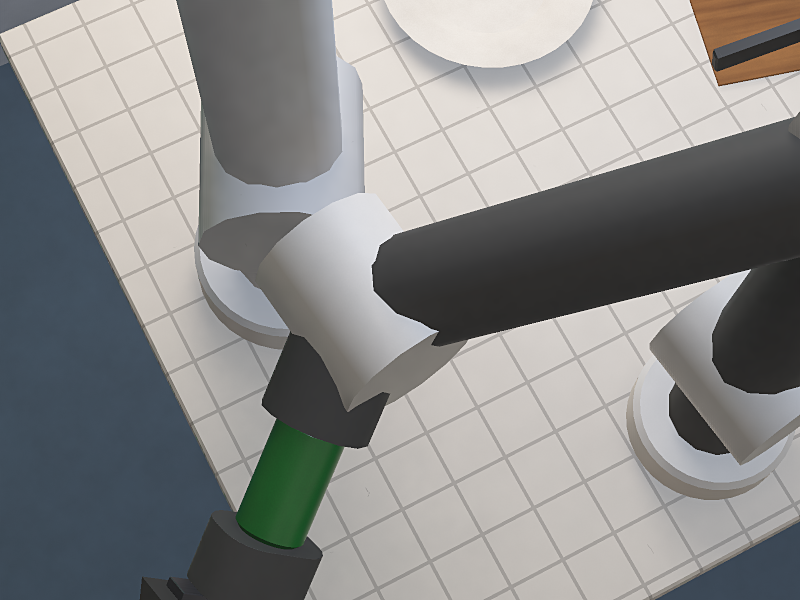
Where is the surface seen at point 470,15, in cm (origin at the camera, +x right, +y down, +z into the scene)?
(5.2, -20.9, 117.0)

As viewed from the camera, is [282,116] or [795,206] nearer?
[795,206]

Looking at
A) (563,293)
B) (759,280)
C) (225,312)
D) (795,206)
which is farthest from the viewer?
(225,312)

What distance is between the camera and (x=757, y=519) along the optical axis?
1.048 m

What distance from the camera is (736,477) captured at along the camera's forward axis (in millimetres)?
1021

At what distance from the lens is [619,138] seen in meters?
1.143

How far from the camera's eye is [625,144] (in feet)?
3.744

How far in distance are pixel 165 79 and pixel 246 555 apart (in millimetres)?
432

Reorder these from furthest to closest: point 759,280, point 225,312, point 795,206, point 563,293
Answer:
point 225,312 → point 759,280 → point 563,293 → point 795,206

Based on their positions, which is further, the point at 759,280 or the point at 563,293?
the point at 759,280

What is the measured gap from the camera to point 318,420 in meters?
0.831

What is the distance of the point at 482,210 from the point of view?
80.6 cm

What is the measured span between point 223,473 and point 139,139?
0.252 meters

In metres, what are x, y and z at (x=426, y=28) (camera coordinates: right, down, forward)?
(0.019, -0.197, 1.155)

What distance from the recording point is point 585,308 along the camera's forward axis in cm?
78.6

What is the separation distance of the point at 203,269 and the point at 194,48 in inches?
11.90

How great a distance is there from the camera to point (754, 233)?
0.719 metres

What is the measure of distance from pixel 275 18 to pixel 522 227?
15.6cm

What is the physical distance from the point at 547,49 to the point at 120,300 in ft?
2.414

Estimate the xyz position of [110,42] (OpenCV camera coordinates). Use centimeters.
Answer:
(-21.0, -18.7, 115.7)

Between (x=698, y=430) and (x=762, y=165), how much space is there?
321 millimetres

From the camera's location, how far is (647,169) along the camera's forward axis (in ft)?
2.462
